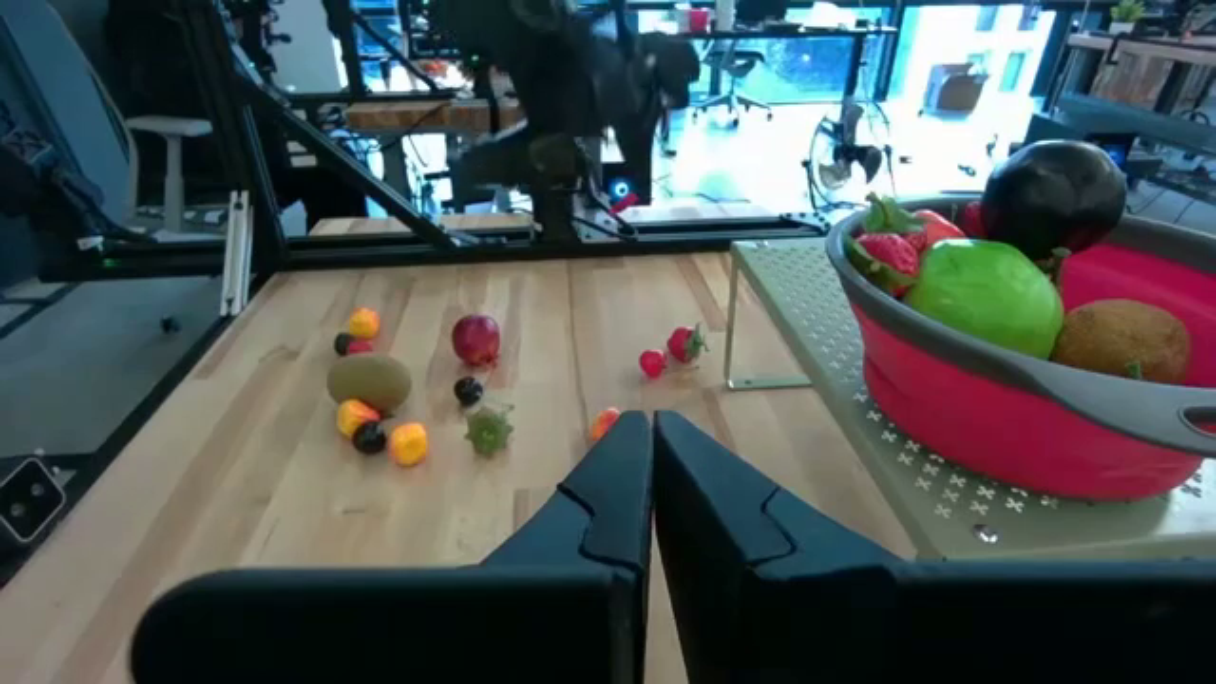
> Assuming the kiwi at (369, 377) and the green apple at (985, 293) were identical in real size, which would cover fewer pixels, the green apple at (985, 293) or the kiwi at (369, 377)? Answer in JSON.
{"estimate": "the kiwi"}
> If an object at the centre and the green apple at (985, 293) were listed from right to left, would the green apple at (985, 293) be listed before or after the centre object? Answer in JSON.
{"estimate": "before"}
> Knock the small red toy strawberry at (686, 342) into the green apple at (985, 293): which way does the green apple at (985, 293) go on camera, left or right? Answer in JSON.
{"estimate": "right"}
